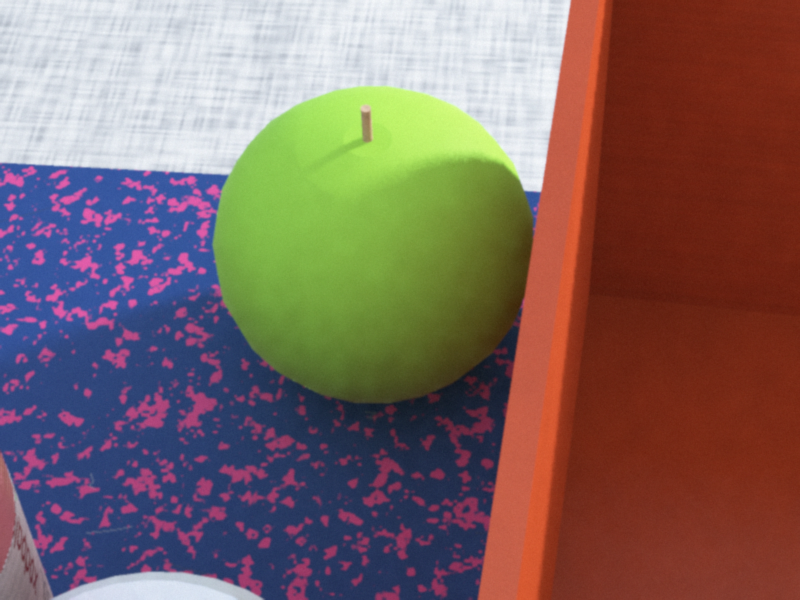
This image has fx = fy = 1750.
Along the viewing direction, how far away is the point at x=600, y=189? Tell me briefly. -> About 18 in from the camera.
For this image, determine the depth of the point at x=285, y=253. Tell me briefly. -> Roughly 16 in.
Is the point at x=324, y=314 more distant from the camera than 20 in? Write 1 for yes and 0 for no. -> 0
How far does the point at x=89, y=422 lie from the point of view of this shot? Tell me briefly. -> Looks like 18 in.
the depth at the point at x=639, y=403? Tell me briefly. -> 18 in or so.
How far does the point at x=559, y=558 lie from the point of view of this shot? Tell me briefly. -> Roughly 17 in from the viewpoint.
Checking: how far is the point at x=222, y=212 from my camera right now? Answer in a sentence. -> It's roughly 17 in from the lens.
